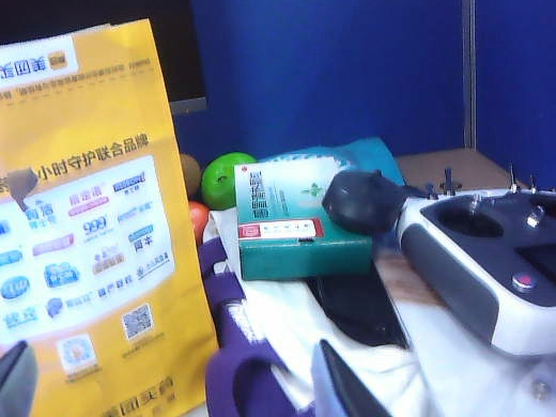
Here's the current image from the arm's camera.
To line up with the yellow paper bag @ (x=77, y=266), the gripper must shift left.
Measured from the camera, the yellow paper bag @ (x=77, y=266) is 28.9 cm away.
